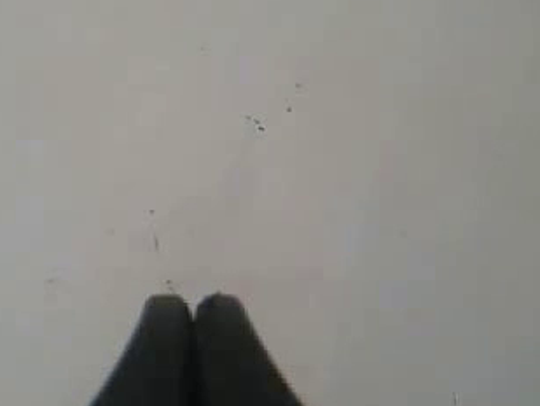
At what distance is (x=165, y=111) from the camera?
1.026 ft

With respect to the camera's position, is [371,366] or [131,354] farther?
[371,366]

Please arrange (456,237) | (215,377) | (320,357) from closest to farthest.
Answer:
(215,377) < (320,357) < (456,237)

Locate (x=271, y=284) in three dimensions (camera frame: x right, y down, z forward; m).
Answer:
(0.000, 0.025, 0.274)

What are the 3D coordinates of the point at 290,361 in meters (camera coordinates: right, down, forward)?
(0.006, 0.046, 0.258)

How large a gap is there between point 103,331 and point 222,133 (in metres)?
0.092

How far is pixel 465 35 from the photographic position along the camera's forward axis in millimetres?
378

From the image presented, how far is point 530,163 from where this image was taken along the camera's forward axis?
0.334 meters

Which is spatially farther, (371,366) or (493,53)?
(493,53)

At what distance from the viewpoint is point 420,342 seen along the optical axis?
27.3cm

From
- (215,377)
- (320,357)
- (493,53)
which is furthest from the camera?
(493,53)

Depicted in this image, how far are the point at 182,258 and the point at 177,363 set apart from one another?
177 mm

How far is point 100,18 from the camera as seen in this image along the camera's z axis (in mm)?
339

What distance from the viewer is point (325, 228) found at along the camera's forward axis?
29.3cm

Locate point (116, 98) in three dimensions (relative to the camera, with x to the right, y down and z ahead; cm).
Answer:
(-5.7, -3.8, 31.2)

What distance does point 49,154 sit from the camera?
0.288 meters

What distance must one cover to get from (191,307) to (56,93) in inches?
4.25

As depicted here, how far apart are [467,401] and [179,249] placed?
9.6cm

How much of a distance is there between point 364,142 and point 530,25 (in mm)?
120

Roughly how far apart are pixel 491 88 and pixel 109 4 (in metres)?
0.160

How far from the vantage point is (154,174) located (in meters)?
0.293

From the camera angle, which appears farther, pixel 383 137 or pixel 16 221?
pixel 383 137

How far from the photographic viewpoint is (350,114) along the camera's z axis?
33.2 cm
